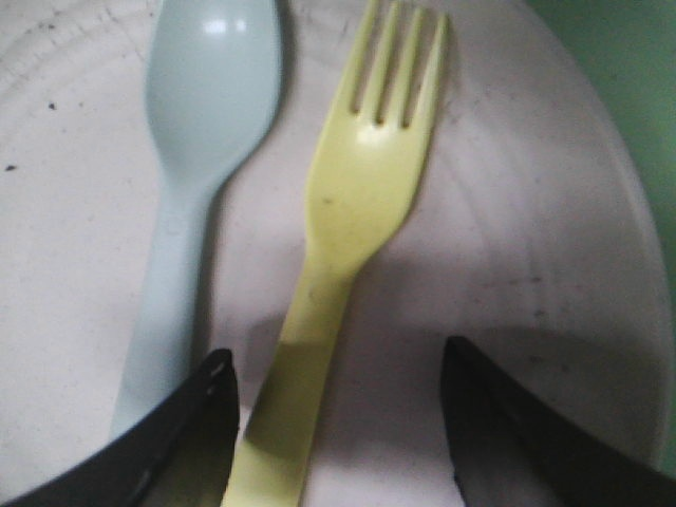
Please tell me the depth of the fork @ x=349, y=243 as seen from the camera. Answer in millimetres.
Close to 114 mm.

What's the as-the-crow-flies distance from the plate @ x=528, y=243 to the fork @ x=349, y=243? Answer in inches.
Approximately 1.5 in.

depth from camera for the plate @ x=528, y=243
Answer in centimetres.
11.1 cm, roughly.

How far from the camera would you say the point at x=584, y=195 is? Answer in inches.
Its depth is about 4.3 in.

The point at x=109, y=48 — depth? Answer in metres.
Maybe 0.125 m.

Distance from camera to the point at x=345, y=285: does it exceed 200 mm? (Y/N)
N

